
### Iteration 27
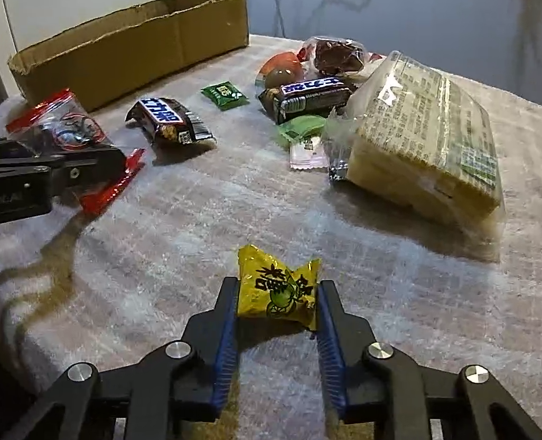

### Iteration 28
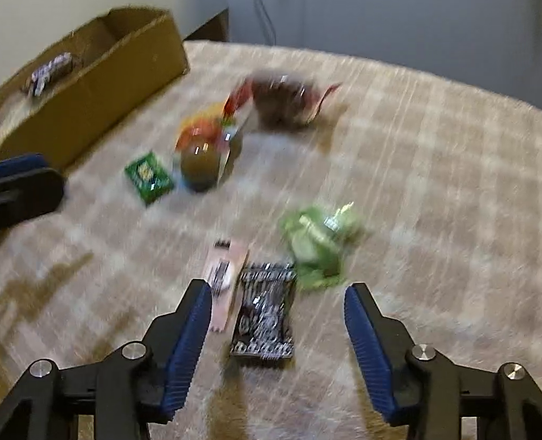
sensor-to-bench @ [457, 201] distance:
17.2 centimetres.
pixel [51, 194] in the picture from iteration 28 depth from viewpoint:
11.0 centimetres.
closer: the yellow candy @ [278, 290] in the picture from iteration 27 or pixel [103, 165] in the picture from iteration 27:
The yellow candy @ [278, 290] in the picture from iteration 27.
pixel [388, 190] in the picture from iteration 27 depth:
15.1 centimetres.
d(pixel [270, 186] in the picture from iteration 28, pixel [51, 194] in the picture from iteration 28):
12.6 centimetres.
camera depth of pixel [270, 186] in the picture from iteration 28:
19.9 centimetres.
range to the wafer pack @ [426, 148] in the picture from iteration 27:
13.4 centimetres.
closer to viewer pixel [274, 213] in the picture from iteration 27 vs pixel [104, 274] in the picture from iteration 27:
Pixel [104, 274] in the picture from iteration 27.
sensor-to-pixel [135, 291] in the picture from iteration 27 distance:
12.9 centimetres.
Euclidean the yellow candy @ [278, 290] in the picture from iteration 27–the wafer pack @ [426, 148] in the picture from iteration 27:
9.2 centimetres.
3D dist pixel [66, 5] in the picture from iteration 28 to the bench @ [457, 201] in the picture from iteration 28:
57.8 centimetres.
